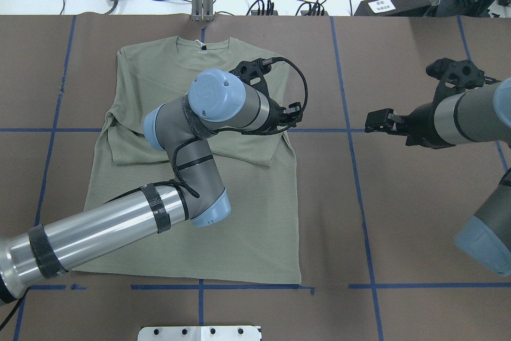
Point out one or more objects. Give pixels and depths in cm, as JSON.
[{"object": "aluminium frame post", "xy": [202, 10], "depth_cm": 99.1}]
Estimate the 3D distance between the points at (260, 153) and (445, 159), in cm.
48.7
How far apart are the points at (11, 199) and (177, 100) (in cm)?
55.5
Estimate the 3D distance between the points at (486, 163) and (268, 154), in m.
0.573
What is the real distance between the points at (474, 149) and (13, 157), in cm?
122.4
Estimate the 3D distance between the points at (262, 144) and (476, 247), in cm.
52.2
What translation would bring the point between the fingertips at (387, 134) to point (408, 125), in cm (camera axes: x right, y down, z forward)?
-2.8, -0.2, -11.9
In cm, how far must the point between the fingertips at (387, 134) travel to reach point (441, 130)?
18.7
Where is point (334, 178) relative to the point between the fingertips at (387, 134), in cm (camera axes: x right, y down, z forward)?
-4.2, 9.6, 17.6
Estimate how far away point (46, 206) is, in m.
0.821
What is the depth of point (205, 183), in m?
0.551
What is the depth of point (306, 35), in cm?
102.2
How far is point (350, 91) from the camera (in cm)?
94.2
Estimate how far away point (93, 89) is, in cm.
93.8
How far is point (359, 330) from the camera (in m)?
0.730
